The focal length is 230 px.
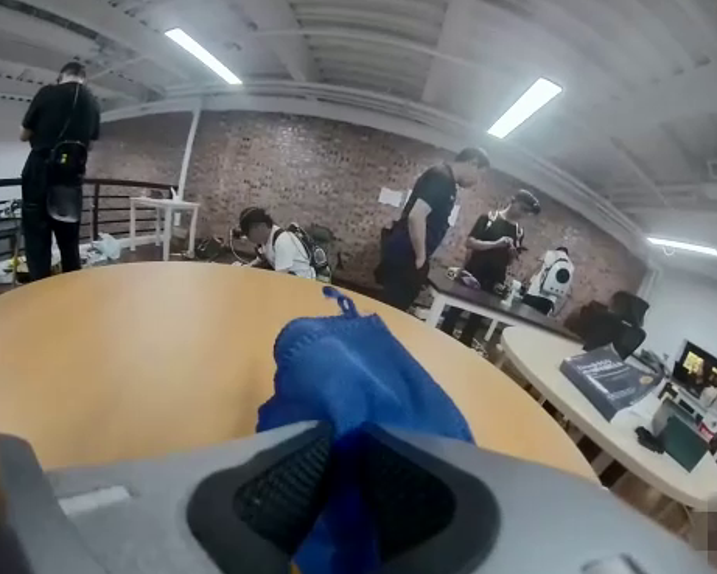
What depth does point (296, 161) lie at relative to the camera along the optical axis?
310.0 centimetres

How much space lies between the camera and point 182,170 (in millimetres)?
3081

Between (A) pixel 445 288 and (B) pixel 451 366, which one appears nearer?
(B) pixel 451 366

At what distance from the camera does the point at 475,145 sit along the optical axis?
9.181 ft

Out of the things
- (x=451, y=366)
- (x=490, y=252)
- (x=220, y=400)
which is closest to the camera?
(x=220, y=400)

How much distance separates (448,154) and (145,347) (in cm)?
356.1

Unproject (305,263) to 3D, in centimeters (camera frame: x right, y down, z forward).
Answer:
(-41.6, -18.8, 182.1)

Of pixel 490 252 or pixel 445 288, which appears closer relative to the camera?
pixel 445 288

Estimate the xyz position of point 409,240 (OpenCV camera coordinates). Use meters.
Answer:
(0.277, -0.254, 1.250)

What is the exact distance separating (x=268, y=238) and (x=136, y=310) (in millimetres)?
1537

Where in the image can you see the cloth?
[355,371]

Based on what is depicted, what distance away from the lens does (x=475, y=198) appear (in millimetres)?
2957

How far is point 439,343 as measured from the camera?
1.608ft

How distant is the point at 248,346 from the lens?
0.294 m

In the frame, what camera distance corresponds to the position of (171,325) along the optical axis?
0.276 meters

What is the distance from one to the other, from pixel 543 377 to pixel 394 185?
302.8 cm

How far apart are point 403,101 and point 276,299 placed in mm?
2980

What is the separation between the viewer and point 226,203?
330.1 cm
